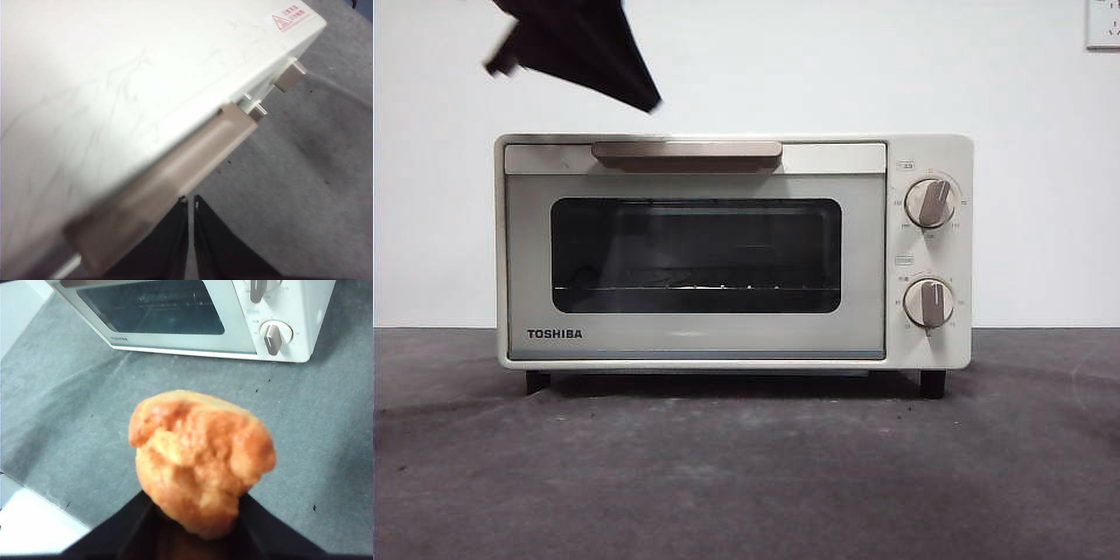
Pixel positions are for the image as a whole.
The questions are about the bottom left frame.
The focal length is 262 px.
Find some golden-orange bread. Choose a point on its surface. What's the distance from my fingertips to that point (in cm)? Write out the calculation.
Where the fingertips would meet: at (193, 482), depth ≈ 12.3 cm
Golden-orange bread: at (198, 455), depth ≈ 8.0 cm
Forward = object depth − fingertip depth = 8.0 − 12.3 = -4.3 cm
Right of the fingertips ≈ 0.1 cm
Down from the fingertips ≈ -1.9 cm
Straight-line distance = √(forward² + right² + down²) = √((-4.3)² + 0.1² + (-1.9)²) = 4.7 cm
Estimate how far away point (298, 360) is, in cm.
32.2
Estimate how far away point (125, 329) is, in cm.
45.4
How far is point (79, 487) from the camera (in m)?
0.423
